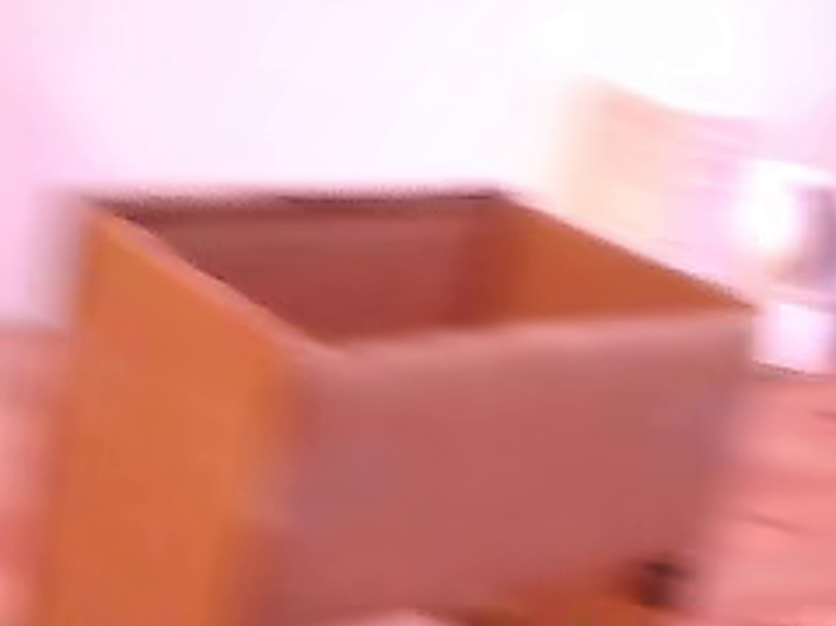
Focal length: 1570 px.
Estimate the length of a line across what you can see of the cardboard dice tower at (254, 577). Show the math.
Physical size ~ 17.0 cm
Edge pixels: (36, 552), (655, 623)
Size in pixels = sqrt((655 - 36)**2 + (623 - 552)**2) = 623 px
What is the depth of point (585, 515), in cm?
39.3
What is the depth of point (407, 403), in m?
0.340
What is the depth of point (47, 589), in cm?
40.3
